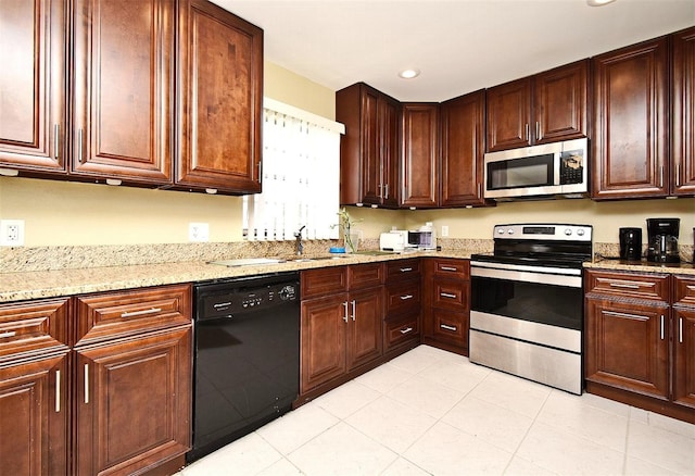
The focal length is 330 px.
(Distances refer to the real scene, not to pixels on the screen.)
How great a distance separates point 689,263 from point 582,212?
799 mm

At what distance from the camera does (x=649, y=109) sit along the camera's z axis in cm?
228

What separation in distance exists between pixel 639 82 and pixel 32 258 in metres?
3.82

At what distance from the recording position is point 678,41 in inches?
86.0

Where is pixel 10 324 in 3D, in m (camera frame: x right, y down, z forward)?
(-1.14, 0.29, 1.13)

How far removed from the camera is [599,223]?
9.12ft

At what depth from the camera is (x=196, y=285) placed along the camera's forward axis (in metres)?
1.58

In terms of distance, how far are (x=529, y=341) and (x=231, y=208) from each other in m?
2.44

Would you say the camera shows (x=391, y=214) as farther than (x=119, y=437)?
Yes

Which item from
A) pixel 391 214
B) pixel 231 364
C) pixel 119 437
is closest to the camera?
pixel 119 437

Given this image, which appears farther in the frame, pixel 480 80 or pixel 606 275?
pixel 480 80

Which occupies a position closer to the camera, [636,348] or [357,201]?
[636,348]

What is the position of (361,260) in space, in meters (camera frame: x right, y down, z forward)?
(0.10, 0.16, 2.46)

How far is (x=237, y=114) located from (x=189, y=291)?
44.3 inches

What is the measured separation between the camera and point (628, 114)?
93.3 inches

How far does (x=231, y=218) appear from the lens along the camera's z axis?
2416 mm

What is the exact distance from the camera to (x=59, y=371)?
1226 millimetres

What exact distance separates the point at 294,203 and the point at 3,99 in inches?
67.7

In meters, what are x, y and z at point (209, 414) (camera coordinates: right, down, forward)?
(-0.68, 0.87, 1.64)

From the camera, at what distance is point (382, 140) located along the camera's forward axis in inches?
127

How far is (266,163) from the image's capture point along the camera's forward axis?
8.29ft

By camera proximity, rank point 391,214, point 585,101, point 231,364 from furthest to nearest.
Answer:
point 391,214 > point 585,101 > point 231,364

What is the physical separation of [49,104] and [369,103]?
232 cm
